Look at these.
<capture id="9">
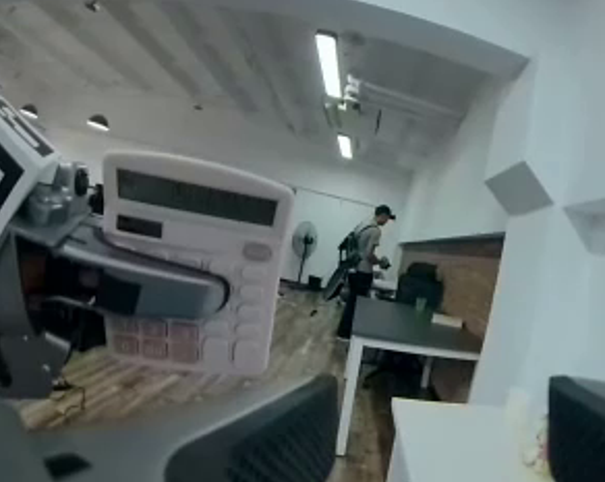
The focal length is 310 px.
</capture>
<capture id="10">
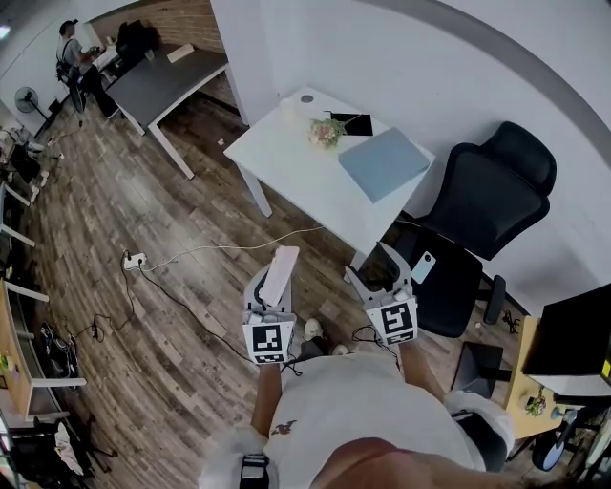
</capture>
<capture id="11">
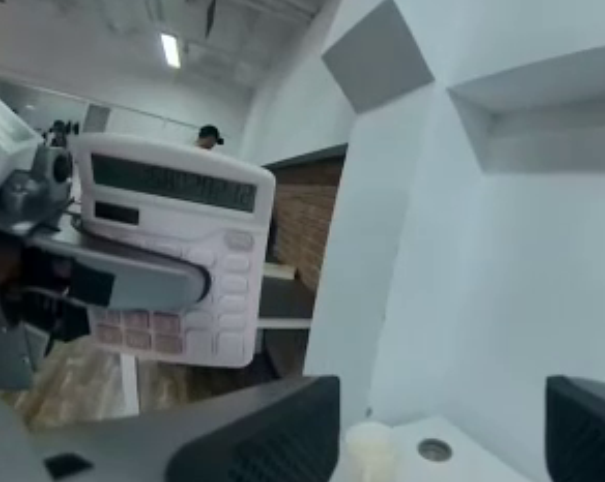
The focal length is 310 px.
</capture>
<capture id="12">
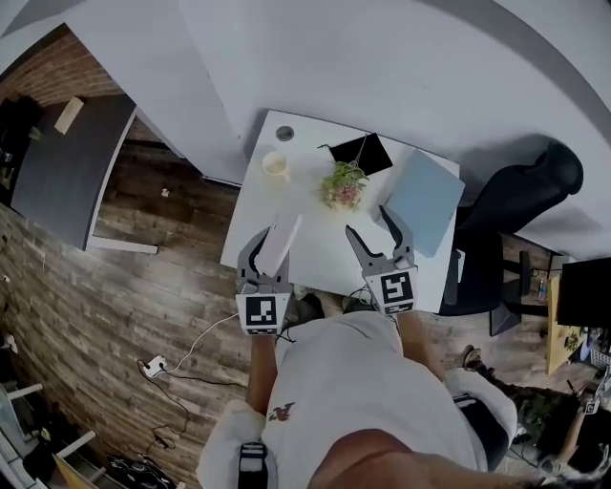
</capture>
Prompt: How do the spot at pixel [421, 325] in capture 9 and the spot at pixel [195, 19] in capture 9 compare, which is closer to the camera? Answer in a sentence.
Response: In the depth comparison of the spot at pixel [421, 325] in capture 9 and the spot at pixel [195, 19] in capture 9, the closer one is the spot at pixel [421, 325] in capture 9.

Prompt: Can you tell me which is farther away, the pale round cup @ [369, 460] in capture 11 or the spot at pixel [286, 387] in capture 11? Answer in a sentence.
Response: Comparing the pale round cup @ [369, 460] in capture 11 with the spot at pixel [286, 387] in capture 11, the object at greater depth is the pale round cup @ [369, 460] in capture 11.

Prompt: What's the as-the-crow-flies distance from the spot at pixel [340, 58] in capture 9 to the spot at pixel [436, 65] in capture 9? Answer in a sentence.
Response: Between the spot at pixel [340, 58] in capture 9 and the spot at pixel [436, 65] in capture 9, the distance is 99 centimeters.

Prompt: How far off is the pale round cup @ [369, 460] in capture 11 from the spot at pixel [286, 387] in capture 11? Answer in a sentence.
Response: The spot at pixel [286, 387] in capture 11 and the pale round cup @ [369, 460] in capture 11 sit about 40 centimeters from each other.

